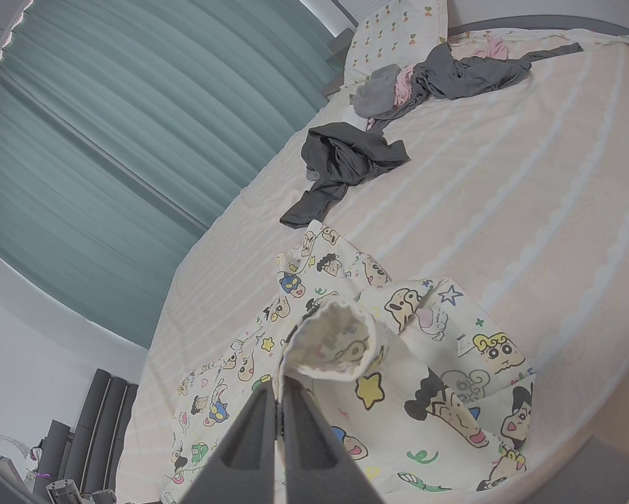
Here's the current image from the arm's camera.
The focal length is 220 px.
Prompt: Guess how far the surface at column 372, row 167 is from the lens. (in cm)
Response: Approximately 44.6 cm.

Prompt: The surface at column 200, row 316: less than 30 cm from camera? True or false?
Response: False.

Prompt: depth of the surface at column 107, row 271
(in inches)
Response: Approximately 58.1 in.

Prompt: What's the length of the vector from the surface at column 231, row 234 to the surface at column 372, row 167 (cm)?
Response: Approximately 66.4 cm.

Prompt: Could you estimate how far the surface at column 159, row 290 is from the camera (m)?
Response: Approximately 1.741 m.

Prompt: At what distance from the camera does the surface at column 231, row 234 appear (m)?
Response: Approximately 0.909 m.

